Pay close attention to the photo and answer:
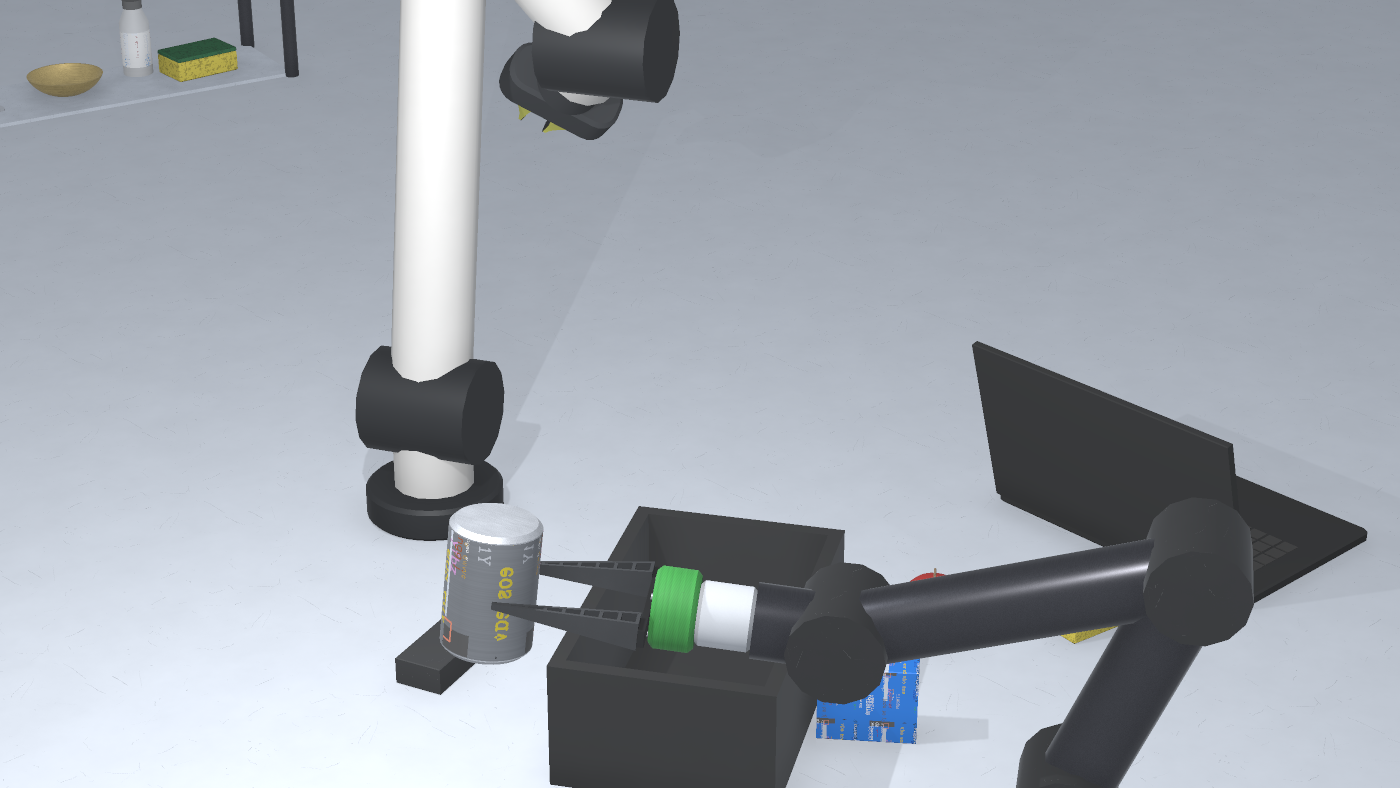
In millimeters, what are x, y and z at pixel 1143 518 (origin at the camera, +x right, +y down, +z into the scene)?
(441, 124, 2470)

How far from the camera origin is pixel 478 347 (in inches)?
118.03

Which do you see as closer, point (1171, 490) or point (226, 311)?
point (1171, 490)

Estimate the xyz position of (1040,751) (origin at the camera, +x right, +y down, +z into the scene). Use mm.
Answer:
(267, 280, 1947)

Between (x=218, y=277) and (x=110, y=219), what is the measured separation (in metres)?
0.28

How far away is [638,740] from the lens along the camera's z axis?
2.12 metres

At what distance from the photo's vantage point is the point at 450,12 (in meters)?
2.42

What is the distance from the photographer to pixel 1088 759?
1.90m

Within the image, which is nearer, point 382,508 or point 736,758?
point 736,758

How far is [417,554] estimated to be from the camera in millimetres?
2532

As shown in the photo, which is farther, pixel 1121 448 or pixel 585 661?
pixel 1121 448

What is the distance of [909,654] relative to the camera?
191.3cm

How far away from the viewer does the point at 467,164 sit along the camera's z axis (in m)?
2.47

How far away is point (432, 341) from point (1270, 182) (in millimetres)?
1500

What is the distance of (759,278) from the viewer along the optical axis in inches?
125.81

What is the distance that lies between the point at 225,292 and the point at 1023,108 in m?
1.32

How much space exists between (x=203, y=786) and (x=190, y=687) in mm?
166

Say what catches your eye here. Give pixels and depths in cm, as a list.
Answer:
- can [487,576]: 192.3 cm
